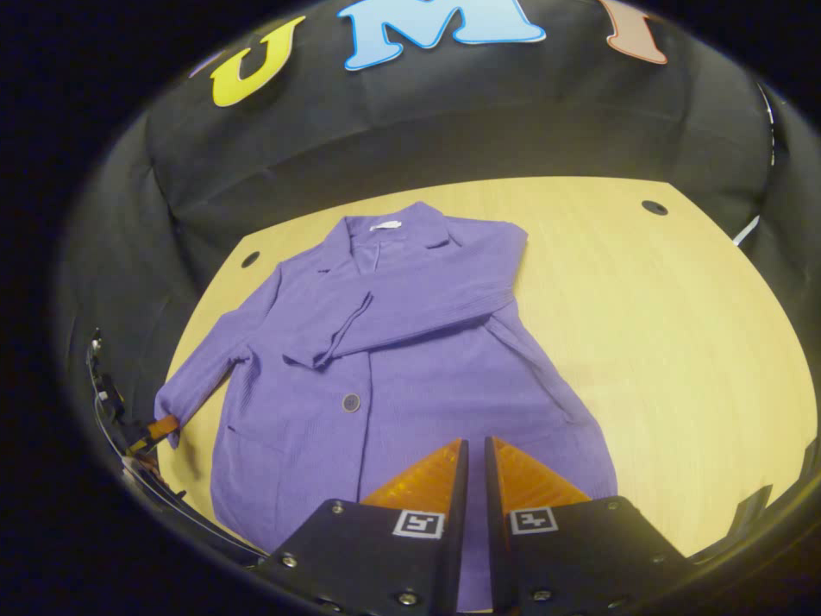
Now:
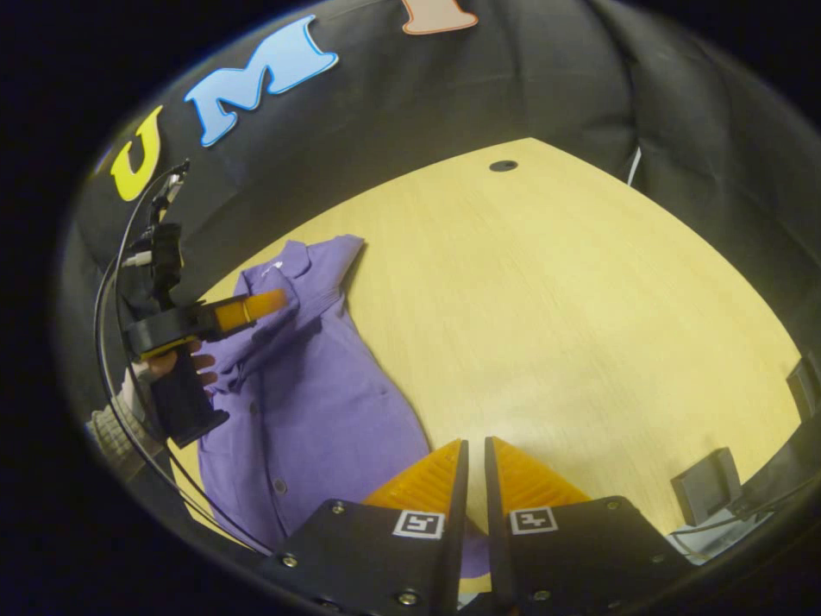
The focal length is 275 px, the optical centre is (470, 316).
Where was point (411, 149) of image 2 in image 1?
[569, 155]
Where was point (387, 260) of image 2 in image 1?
[554, 269]
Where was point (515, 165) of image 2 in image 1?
[665, 210]
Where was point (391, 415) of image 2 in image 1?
[578, 446]
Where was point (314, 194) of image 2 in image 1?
[452, 162]
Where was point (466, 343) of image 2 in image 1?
[648, 384]
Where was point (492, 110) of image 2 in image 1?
[651, 147]
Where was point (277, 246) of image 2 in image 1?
[394, 202]
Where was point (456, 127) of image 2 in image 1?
[616, 150]
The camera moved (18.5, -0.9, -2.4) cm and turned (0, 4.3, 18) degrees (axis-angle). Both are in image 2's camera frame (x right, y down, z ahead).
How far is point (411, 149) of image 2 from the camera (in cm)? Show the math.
Match in image 1: (569, 155)
Lens distortion: too large to triangulate
Estimated depth ≈ 52.6 cm
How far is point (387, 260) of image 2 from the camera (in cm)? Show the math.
Match in image 1: (554, 269)
Lens distortion: too large to triangulate
Estimated depth ≈ 38.8 cm
